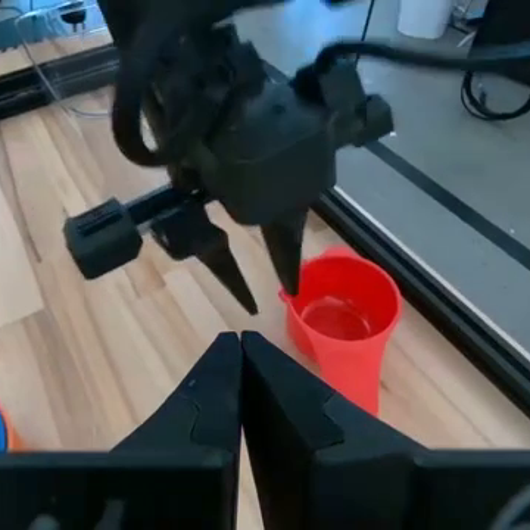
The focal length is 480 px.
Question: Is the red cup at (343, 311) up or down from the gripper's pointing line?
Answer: down

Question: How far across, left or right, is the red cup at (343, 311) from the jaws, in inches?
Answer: right: 3.9 in

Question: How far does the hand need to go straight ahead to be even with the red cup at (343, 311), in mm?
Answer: 234 mm

